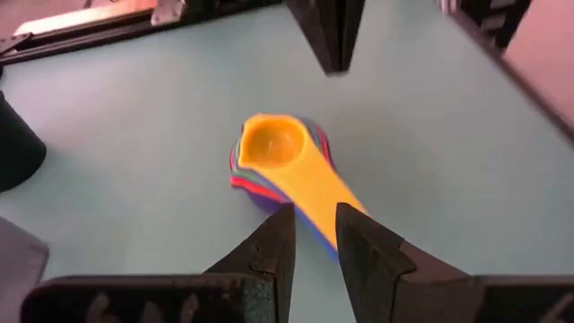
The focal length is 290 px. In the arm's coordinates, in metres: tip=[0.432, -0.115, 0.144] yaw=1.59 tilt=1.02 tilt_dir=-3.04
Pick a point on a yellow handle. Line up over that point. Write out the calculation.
Yellow handle: pixel (282, 153)
Spot straight below the gripper: (327, 304)
Error right in the picture ≈ -0.025 m
Error up in the picture ≈ 0.095 m
Picture right, in the arm's axes = (cos(yaw), sin(yaw)) = (cos(1.59), sin(1.59)) = (-0.019, 1.000)
Picture up, in the arm's axes = (-sin(yaw), cos(yaw)) = (-1.000, -0.019)
Move = error right * picture right + error up * picture up = -0.025 * (-0.019, 1.000) + 0.095 * (-1.000, -0.019) = (-0.095, -0.027) m
Target = tip + move = (0.432, -0.115) + (-0.095, -0.027) = (0.337, -0.142) m
Length of the move = sqrt((-0.095)^2 + (-0.027)^2) = 0.099 m
Lined up before the move (within 0.02 m)? 0.099 >= 0.02, so no
